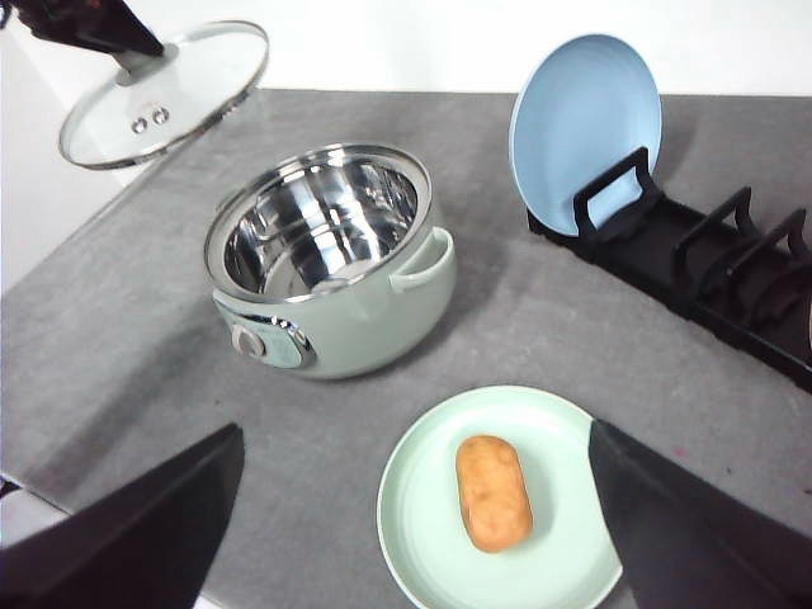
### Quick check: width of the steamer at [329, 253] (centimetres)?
approx. 22.2cm

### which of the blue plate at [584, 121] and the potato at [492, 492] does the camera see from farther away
the blue plate

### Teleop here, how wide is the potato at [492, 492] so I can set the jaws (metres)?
approx. 0.049m

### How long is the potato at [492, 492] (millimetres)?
approx. 86mm

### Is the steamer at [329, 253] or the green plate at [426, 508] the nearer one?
the green plate

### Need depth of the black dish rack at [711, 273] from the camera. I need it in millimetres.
approx. 545mm

